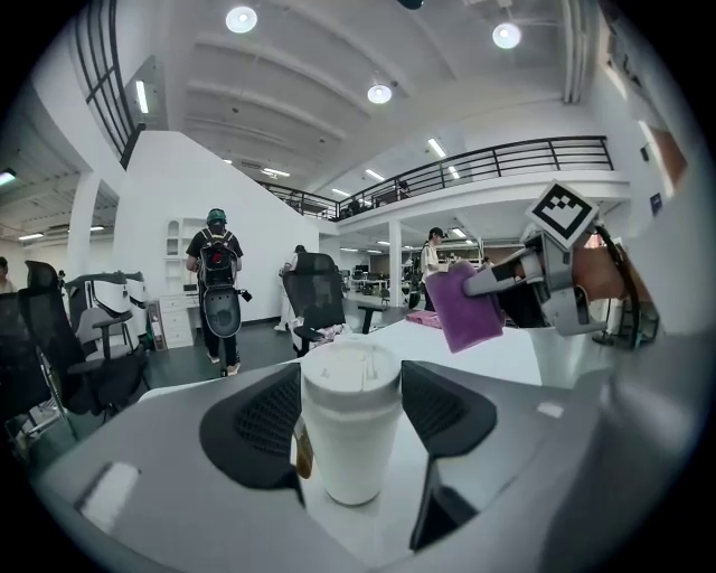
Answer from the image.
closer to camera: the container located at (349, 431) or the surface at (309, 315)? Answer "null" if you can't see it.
the container located at (349, 431)
